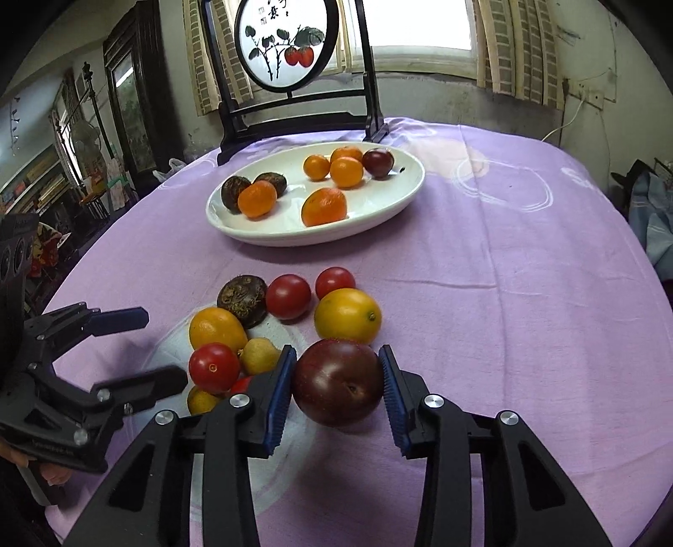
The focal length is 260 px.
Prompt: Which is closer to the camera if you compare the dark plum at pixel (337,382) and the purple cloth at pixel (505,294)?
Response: dark plum

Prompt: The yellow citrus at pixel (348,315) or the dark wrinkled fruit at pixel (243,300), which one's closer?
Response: yellow citrus

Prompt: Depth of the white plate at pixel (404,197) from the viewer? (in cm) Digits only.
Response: 20.6

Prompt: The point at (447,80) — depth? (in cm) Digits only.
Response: 68.9

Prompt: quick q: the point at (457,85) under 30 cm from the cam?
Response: No

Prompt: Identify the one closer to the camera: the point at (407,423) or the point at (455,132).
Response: point at (407,423)

